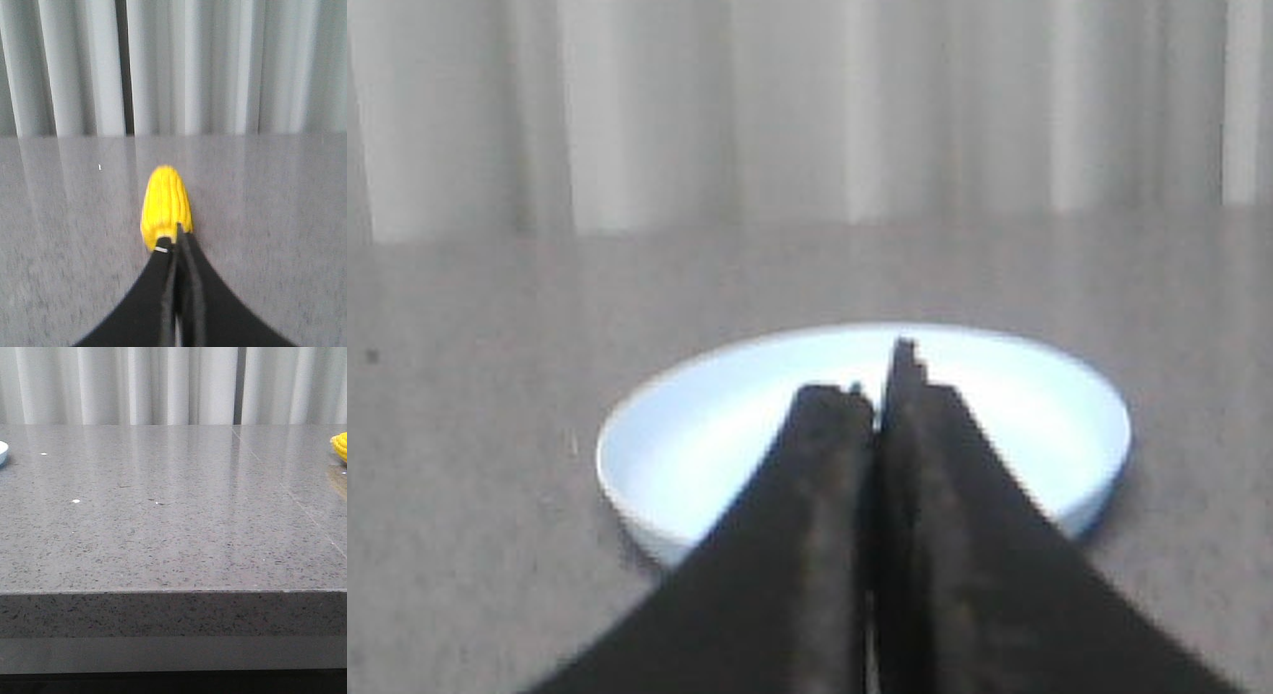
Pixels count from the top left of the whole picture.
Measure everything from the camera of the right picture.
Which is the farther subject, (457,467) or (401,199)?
(401,199)

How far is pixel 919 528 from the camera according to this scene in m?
0.097

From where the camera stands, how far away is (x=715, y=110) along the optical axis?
759mm

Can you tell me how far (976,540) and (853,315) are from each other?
20.61 inches

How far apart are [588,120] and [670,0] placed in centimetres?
8.8

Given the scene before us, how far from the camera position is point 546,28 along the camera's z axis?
0.752m

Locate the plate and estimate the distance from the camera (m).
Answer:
[1046, 411], 0.466 m

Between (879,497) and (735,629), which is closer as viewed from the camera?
(735,629)

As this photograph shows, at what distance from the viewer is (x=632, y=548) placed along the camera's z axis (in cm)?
41.0

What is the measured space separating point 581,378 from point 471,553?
0.148 m

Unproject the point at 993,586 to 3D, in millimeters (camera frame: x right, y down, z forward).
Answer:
(12, 16, 84)

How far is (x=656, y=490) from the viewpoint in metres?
0.438

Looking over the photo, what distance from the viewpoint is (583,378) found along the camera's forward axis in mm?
554

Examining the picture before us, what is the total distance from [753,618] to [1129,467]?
1.244 ft

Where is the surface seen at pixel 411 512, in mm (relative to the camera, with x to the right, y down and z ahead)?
(-135, 55, 445)

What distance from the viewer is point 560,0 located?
2.415ft

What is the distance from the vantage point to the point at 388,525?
43.6 cm

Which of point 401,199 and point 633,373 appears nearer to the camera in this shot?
point 633,373
